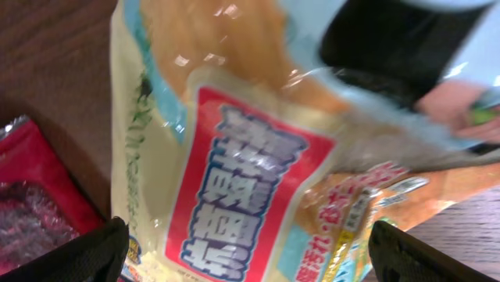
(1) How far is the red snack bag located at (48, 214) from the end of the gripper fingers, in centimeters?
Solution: 12.9
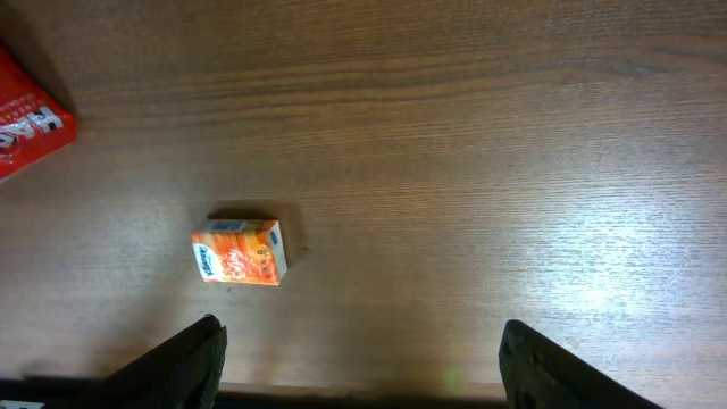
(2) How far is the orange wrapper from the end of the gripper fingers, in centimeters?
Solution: 23.2
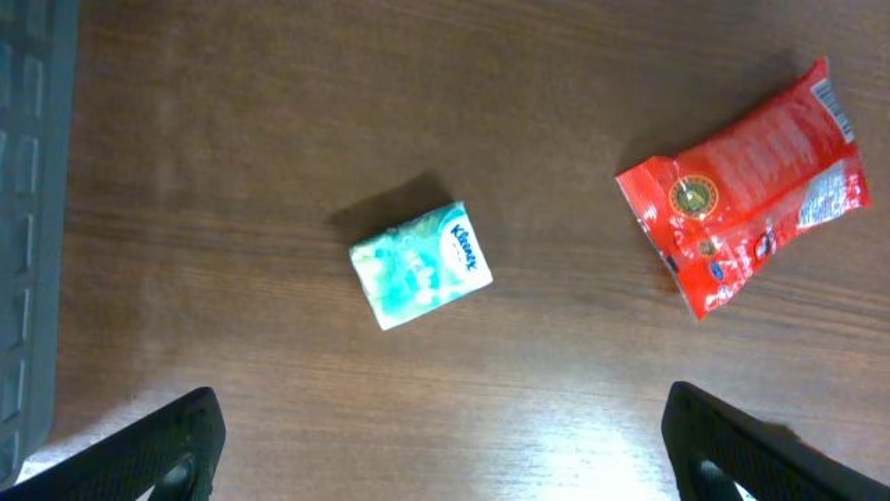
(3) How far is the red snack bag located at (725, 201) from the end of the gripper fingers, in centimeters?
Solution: 27.4
